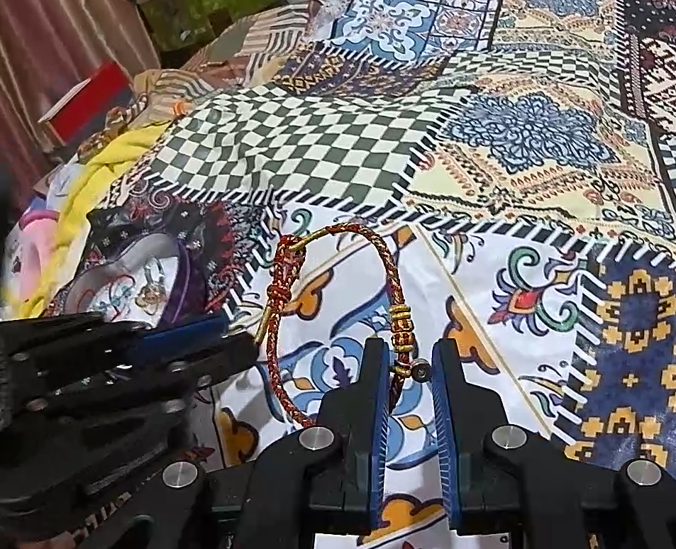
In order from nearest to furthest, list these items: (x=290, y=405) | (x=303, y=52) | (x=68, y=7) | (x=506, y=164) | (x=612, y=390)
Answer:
(x=612, y=390), (x=290, y=405), (x=506, y=164), (x=303, y=52), (x=68, y=7)

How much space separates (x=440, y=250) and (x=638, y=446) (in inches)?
5.24

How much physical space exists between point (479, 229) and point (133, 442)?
0.184m

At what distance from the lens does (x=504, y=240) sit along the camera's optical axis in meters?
0.207

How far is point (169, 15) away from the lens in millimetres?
1396

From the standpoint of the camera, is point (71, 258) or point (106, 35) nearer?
point (71, 258)

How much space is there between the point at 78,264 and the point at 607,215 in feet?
1.458

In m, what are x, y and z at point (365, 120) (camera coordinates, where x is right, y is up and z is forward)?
(0.018, 0.111, 0.303)

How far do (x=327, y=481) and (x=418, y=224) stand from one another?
0.572 ft

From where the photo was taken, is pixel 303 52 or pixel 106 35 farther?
pixel 106 35

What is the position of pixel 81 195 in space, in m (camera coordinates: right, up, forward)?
(-0.356, 0.099, 0.520)

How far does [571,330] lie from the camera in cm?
17.9

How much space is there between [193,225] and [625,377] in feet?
0.979

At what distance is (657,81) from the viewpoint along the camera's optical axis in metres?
0.367

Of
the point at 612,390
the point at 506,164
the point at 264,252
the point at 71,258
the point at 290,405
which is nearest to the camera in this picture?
the point at 612,390

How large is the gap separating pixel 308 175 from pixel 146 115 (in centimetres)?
74.3

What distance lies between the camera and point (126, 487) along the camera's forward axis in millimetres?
113

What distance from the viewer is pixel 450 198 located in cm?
23.9

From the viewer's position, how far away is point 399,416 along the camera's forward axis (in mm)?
200

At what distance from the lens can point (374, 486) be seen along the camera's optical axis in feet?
0.240

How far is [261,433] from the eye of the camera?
212mm

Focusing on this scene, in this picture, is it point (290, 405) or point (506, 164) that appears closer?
point (290, 405)

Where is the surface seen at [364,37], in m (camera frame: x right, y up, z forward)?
(0.026, 0.301, 0.501)
